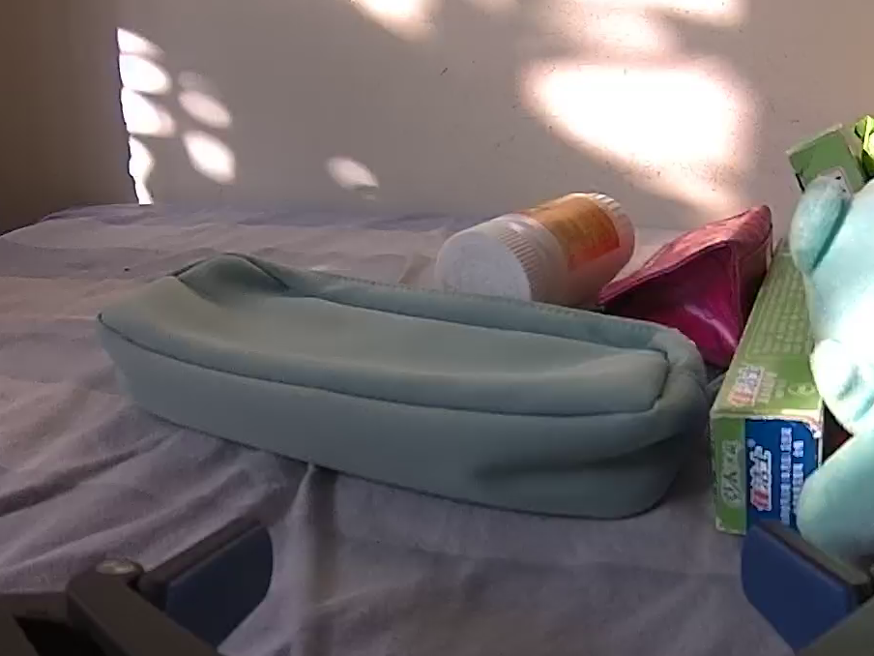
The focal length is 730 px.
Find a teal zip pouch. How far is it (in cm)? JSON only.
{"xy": [405, 383], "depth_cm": 20.6}
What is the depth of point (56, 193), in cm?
55.5
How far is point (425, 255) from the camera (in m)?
0.412
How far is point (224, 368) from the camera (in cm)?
22.2
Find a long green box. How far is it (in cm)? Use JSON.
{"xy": [773, 365], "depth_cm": 20.4}
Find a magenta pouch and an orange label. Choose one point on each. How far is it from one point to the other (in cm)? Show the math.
Magenta pouch: pixel (698, 285), depth ≈ 28.2 cm
Orange label: pixel (584, 228), depth ≈ 32.2 cm
Difference across the image ≈ 5.1 cm
Depth difference = 32.2 - 28.2 = 4.0 cm
Distance = √(difference across the image² + depth difference²) = √(5.1² + 4.0²) = 6.5 cm
